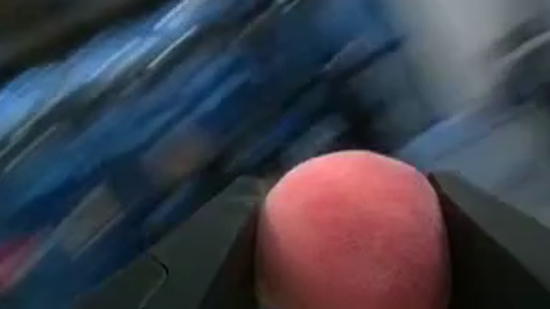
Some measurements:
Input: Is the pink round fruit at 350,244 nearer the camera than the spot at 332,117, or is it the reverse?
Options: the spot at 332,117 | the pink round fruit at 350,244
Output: the pink round fruit at 350,244
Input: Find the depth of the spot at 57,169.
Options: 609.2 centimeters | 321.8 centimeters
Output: 321.8 centimeters
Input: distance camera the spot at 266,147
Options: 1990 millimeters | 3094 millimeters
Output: 3094 millimeters
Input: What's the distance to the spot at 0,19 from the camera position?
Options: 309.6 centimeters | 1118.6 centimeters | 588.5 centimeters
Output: 309.6 centimeters
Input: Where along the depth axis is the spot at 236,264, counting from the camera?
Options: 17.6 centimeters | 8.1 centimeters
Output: 8.1 centimeters
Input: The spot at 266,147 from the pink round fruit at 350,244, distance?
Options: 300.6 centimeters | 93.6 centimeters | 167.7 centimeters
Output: 300.6 centimeters
